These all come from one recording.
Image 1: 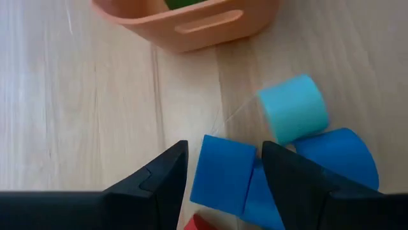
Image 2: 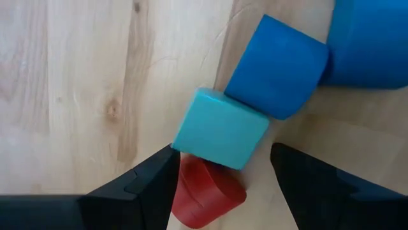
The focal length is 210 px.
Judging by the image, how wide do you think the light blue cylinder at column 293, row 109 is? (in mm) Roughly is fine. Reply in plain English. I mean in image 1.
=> Best guess: 31 mm.
